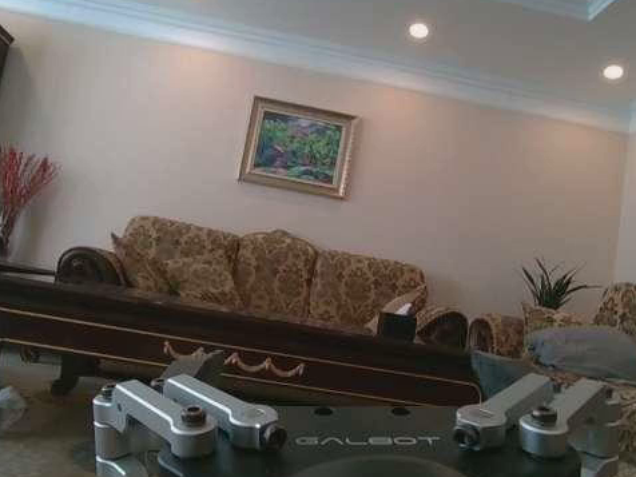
How far from the camera would you say the surface at (333, 0) is, in cm? No need to be exact. 348
Estimate the distance between the camera and the surface at (154, 87). Measure in cm. No need to be exact. 394
Measure the straight-line distance from the surface at (218, 58) to the surface at (154, 87). Measure in cm. No need to be exact. 53
I want to know how far the surface at (3, 72) is from the camera. Measure in cm. No need to be exact. 384
How much distance separates the camera from the surface at (218, 58), in cm? No need to be exact. 401
